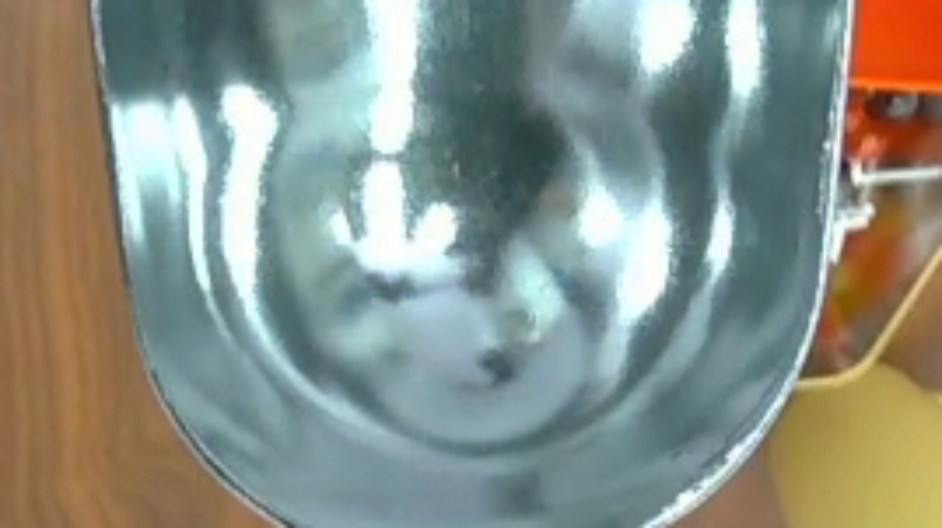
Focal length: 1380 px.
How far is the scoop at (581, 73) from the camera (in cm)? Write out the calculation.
Real size ≈ 6.7 cm
Edge pixels: (103, 73), (842, 73)
Apparent size = 842 - 103 = 739 px
Depth = focal length · real size / apparent size = 1380 · 6.7 / 739 = 12.5 cm
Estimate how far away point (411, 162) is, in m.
0.126
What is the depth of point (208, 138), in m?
0.126
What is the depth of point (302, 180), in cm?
12.7
